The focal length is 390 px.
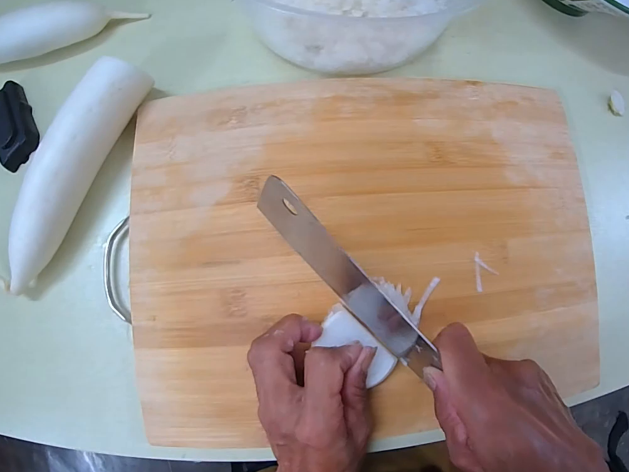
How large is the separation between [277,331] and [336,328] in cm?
4.5

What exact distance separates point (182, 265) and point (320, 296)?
0.337 feet

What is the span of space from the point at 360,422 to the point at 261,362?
0.234 ft

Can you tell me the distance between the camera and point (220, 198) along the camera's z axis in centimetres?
27.7

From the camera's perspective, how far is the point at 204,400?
0.831ft

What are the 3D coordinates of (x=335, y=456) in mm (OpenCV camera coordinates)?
(10, 123, 192)

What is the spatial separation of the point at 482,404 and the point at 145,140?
29.6 centimetres

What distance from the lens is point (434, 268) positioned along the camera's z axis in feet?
0.871

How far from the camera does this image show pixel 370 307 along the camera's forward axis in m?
0.250

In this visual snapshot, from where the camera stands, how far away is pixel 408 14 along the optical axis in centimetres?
27.7

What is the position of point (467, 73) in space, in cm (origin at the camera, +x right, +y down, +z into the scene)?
(13.8, -15.2, 31.4)

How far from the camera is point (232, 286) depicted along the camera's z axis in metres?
0.267

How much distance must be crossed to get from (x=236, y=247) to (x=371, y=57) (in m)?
0.180

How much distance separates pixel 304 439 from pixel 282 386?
1.28 inches

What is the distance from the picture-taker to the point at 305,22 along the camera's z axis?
27.9cm

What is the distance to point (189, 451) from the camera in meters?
0.259

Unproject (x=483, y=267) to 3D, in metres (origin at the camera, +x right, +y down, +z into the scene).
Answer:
(0.125, 0.023, 0.267)

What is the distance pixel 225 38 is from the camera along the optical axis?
321 millimetres
